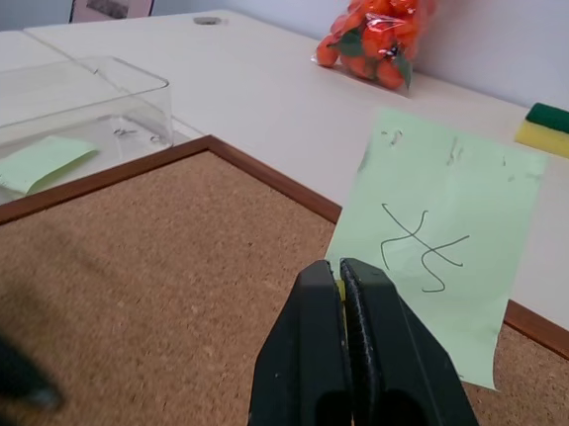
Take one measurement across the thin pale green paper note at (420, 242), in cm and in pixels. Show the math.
Real span ≈ 5.4 cm
Edges: (339, 218), (515, 271)
Apparent span = √((515 − 339)² + (271 − 218)²) = 184 px
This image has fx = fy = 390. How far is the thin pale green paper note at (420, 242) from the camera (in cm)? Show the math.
Depth = focal length × real span / apparent span = 390 × 5.4 / 184 = 11.4 cm
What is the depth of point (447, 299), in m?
0.109
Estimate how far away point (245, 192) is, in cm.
27.2
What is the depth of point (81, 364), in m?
0.159
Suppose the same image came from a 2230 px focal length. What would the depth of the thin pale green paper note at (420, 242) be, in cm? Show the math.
Depth = focal length × real span / apparent span = 2230 × 5.4 / 184 = 65.4 cm
